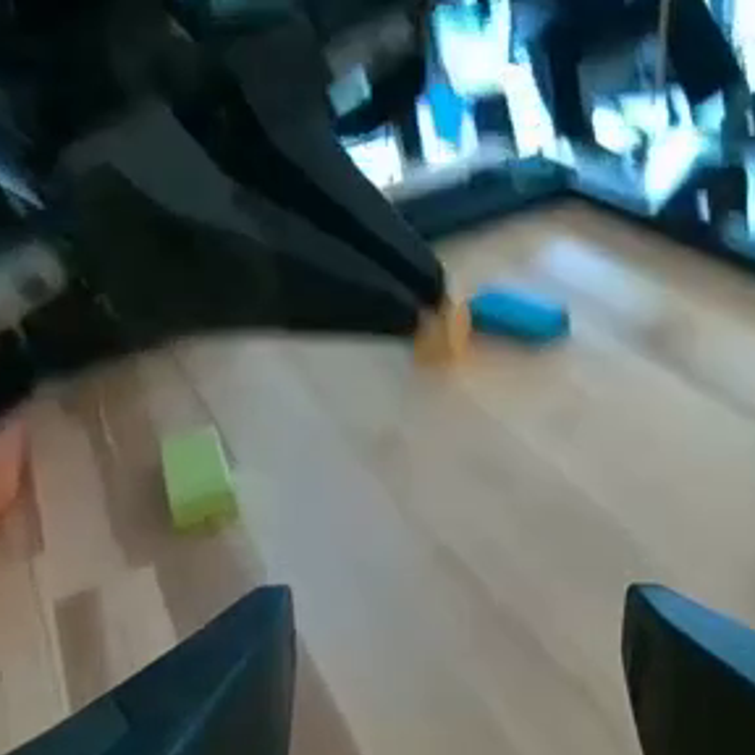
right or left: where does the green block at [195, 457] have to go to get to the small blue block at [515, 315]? Right.
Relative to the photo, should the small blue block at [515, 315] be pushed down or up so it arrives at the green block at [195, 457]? Down.
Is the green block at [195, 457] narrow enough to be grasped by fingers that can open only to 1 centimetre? Nope.
